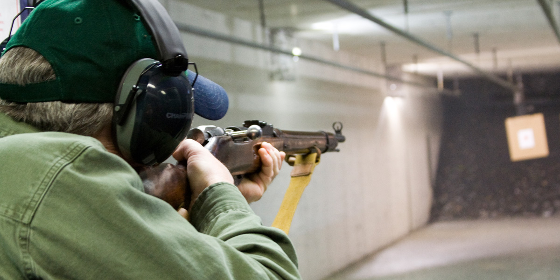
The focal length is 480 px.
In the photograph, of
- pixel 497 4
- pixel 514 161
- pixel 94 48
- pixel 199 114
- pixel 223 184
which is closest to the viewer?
pixel 94 48

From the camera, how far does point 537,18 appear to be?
5195 millimetres

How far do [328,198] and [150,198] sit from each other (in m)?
4.59

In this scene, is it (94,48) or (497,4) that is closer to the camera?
(94,48)

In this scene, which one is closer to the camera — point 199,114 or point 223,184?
point 223,184

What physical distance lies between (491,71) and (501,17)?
4.42 m

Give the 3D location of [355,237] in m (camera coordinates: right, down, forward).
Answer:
(0.92, 1.18, 5.79)

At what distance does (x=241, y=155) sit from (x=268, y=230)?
58 centimetres

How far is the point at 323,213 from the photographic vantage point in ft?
16.3

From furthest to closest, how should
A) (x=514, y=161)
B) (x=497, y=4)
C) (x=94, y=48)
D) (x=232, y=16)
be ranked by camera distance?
(x=514, y=161), (x=497, y=4), (x=232, y=16), (x=94, y=48)

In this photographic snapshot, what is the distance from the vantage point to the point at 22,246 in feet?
1.64

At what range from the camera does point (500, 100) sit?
10227 millimetres

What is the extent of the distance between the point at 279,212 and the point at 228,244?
103cm

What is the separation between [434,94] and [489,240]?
11.9 feet

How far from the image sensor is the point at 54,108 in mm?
612

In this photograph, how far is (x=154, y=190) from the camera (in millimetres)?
818

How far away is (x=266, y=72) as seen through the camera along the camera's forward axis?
157 inches

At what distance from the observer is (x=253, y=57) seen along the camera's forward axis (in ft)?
12.4

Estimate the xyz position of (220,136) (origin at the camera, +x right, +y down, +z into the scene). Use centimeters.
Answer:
(-14, -1, 114)

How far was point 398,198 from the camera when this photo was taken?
7.23 meters

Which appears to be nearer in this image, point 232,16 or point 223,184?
point 223,184

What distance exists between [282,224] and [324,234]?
351cm

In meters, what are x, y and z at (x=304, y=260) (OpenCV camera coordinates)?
(0.24, 1.15, 4.57)
